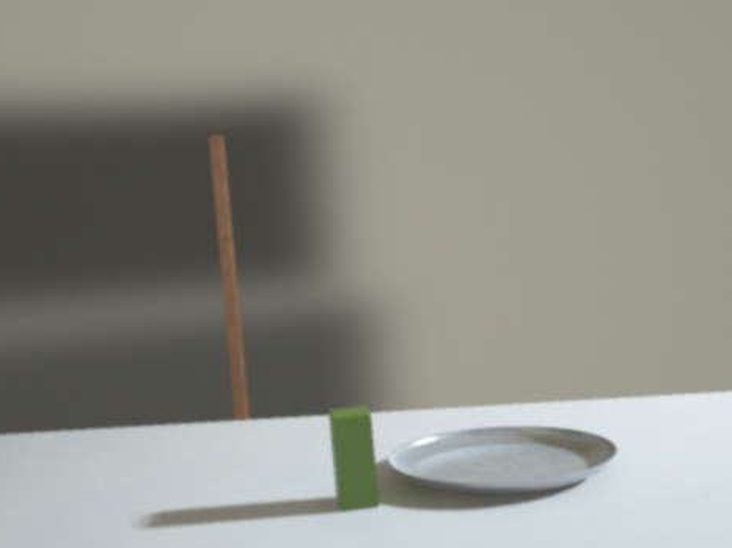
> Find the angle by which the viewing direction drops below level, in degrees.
0
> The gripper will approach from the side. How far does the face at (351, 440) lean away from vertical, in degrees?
0
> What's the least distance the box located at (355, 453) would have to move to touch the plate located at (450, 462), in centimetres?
1.8
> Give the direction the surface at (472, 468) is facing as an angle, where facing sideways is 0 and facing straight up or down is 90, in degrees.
90
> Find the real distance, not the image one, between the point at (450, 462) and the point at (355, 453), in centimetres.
11.5
